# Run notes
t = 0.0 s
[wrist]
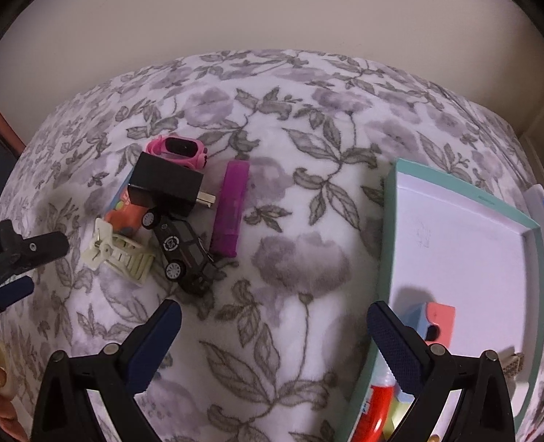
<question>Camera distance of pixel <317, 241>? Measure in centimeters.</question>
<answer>15.8</answer>
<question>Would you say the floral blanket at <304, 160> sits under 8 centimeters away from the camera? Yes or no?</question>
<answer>no</answer>
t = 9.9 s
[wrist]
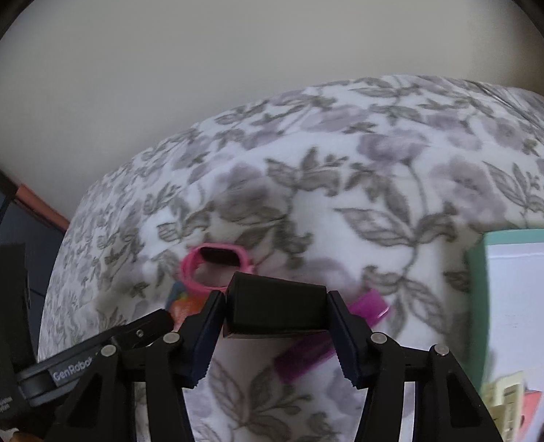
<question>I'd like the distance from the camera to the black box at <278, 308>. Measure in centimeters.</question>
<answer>10.1</answer>
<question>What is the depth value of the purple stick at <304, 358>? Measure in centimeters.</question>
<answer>11.6</answer>
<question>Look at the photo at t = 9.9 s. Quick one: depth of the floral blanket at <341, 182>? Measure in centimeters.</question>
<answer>17.6</answer>
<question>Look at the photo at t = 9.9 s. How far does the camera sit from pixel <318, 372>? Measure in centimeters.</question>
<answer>11.3</answer>
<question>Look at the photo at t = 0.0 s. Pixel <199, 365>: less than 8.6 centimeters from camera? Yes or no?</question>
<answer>no</answer>
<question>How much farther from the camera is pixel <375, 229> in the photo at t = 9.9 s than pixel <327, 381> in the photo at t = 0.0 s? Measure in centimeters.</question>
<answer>3.1</answer>
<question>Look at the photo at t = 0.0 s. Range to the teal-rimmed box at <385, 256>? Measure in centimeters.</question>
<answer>13.5</answer>
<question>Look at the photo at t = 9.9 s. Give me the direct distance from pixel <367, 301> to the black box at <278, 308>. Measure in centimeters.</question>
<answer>5.6</answer>
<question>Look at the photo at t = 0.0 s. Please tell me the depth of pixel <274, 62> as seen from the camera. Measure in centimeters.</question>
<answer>27.1</answer>
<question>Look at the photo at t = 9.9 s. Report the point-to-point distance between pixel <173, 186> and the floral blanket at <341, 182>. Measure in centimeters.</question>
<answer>22.1</answer>
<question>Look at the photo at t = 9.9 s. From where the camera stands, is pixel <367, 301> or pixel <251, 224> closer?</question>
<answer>pixel <367, 301></answer>
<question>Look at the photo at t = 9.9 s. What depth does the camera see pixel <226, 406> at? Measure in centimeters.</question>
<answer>11.9</answer>
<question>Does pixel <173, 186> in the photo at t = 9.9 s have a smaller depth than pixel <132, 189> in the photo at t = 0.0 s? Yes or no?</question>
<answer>no</answer>
